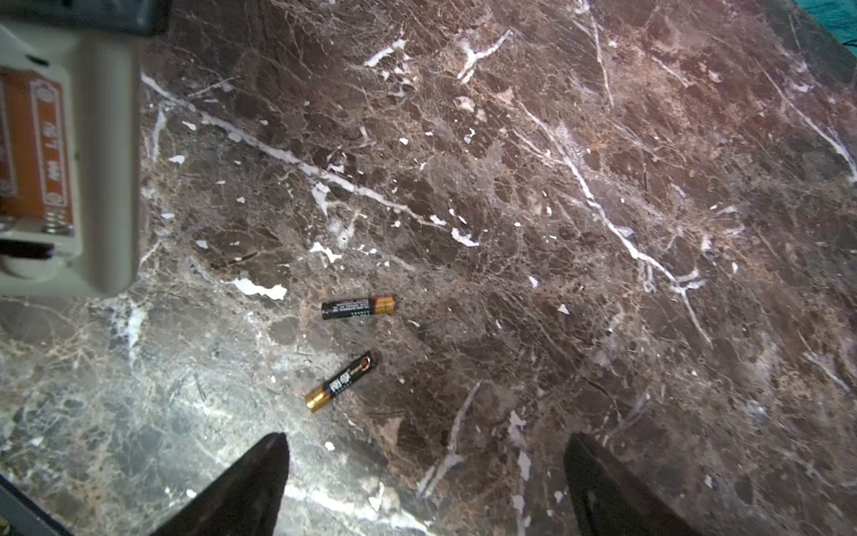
Q: I need to know whether the batteries at <358, 307> is less than 8 cm from the hand's fingertips. Return a boolean.
A: false
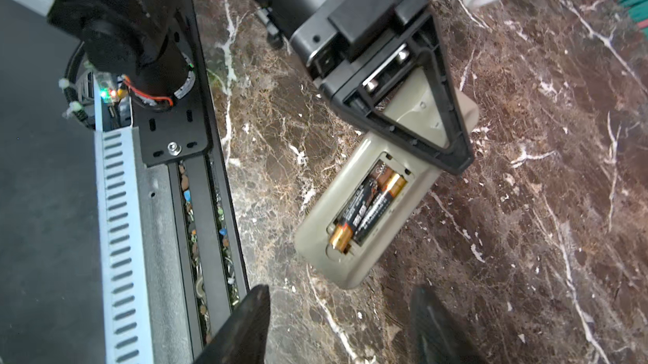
Q: I need to know whether the remote control at <386, 234> is less than 4 cm from the hand's fingertips. Return a boolean.
A: false
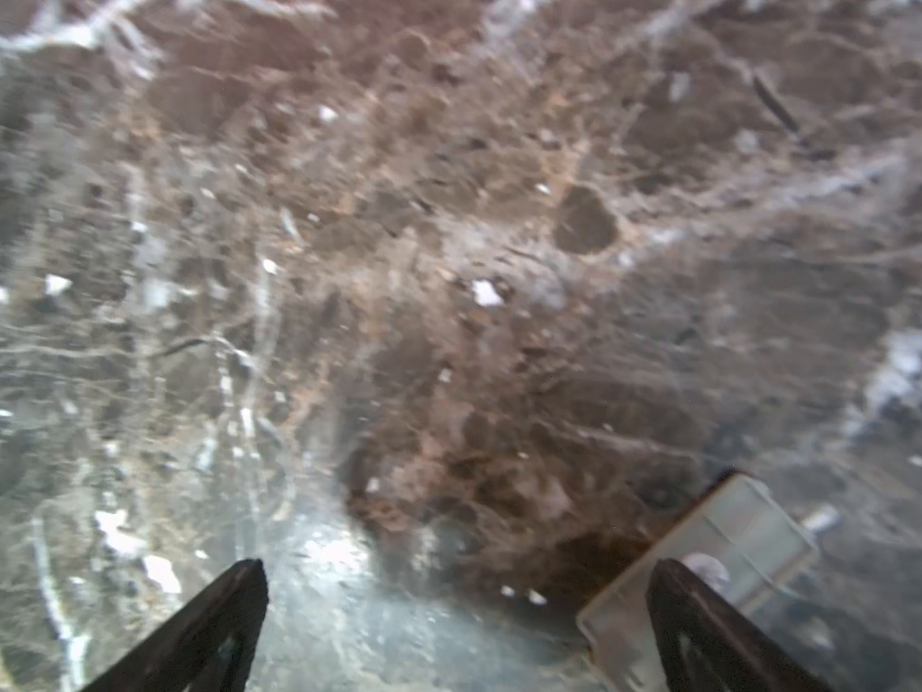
Q: I need to know whether the pale cover at <743, 539> is less than 11 cm from the hand's fingertips. Return a boolean.
A: true
